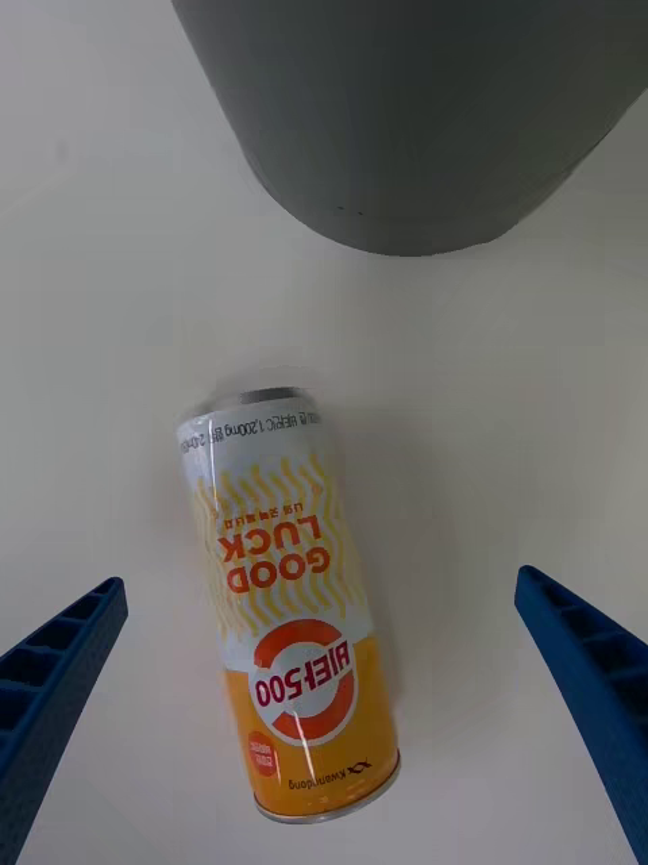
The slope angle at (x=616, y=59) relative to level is 85 deg.
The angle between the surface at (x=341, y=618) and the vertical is 49 deg.
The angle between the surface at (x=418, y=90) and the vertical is 6 deg.
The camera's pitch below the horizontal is 83 deg.
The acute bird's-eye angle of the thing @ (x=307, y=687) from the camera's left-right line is 78 deg.
